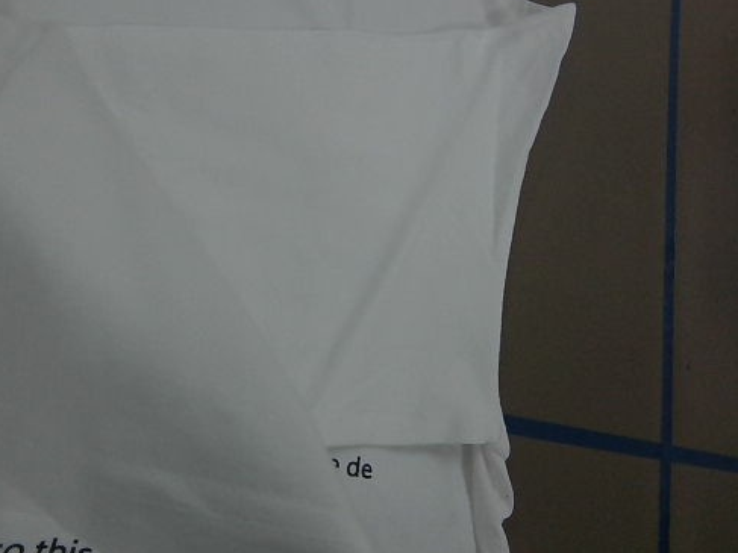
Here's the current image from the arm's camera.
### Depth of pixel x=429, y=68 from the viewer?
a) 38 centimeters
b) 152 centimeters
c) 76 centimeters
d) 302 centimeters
a

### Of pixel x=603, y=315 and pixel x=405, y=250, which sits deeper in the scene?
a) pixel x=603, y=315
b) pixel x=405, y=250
a

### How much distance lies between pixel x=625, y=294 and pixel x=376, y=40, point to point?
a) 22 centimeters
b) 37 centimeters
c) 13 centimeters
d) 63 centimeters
a

